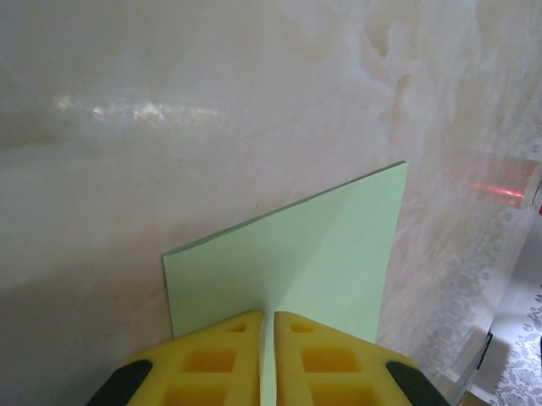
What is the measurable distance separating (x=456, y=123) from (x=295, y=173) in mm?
106

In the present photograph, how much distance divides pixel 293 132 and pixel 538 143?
0.342m

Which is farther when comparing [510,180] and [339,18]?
[510,180]

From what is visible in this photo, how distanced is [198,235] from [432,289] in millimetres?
195

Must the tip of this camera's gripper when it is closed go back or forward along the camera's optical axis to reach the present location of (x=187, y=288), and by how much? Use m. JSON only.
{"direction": "back", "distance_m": 0.022}

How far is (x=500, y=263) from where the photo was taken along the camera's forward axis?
39.7 centimetres

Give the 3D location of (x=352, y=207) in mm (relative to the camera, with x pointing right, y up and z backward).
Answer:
(29, -1, -110)

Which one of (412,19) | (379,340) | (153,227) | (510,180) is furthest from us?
(510,180)

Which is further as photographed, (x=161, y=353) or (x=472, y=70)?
(x=472, y=70)

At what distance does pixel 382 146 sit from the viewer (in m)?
0.110

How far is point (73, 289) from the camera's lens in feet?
0.181

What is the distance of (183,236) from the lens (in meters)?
0.067

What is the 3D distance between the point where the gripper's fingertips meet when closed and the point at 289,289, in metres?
0.012

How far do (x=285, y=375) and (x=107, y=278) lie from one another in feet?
0.120

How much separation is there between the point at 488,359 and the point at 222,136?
30.67 inches

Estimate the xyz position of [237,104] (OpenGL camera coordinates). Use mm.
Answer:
(-6, 20, -66)

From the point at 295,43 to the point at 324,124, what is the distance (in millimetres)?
23

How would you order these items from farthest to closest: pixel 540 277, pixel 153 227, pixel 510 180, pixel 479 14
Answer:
pixel 540 277 → pixel 510 180 → pixel 479 14 → pixel 153 227

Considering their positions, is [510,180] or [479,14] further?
[510,180]

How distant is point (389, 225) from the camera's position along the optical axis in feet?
0.440

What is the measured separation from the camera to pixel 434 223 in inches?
6.80

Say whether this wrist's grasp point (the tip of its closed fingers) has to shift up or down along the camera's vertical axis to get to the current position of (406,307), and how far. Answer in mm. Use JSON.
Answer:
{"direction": "down", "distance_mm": 23}

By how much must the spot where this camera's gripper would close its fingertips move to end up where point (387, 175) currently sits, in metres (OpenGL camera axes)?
(0.043, 0.045, -0.025)

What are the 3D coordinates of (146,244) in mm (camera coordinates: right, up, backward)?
(-22, -7, -62)

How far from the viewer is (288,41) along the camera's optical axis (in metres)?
0.069

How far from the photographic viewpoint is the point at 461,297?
28.9 cm

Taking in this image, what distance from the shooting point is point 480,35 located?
0.137 meters
